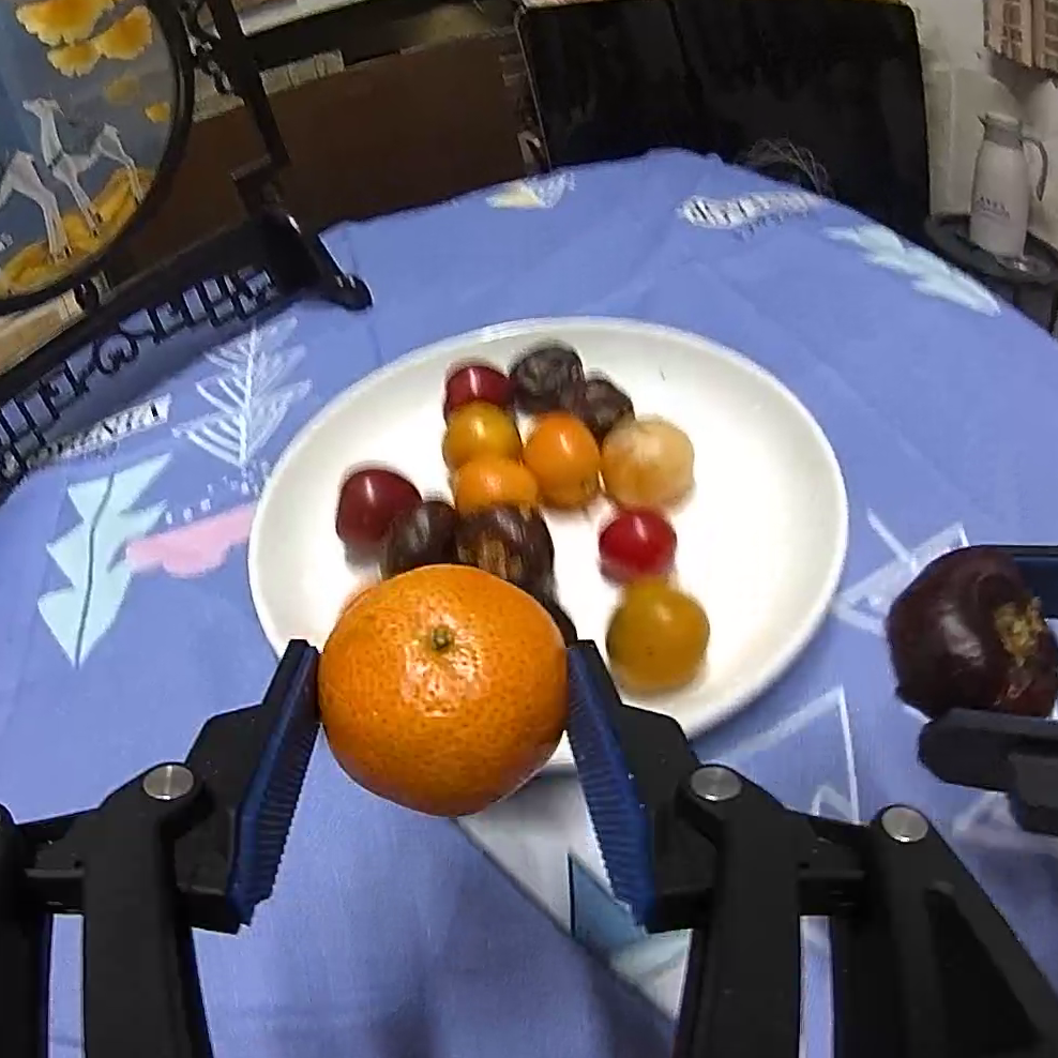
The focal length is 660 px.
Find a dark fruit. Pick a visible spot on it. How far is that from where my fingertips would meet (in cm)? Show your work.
Where the fingertips would meet: pixel (438, 665), depth: about 13.1 cm
Dark fruit: pixel (374, 494), depth: about 27.7 cm
Forward = object depth - fingertip depth = 27.7 - 13.1 = 14.6 cm
Right of the fingertips: about -2.7 cm
Down from the fingertips: about -3.5 cm
Distance = sqrt(forward^2 + right^2 + down^2) = sqrt(14.6^2 + (-2.7)^2 + (-3.5)^2) = 15.3 cm
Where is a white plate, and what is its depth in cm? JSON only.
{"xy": [760, 528], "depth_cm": 25.6}
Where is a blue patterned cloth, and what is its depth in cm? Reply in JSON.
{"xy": [409, 1021], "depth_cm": 15.5}
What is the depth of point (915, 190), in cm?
112.4
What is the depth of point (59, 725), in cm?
27.1
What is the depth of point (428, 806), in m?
0.10
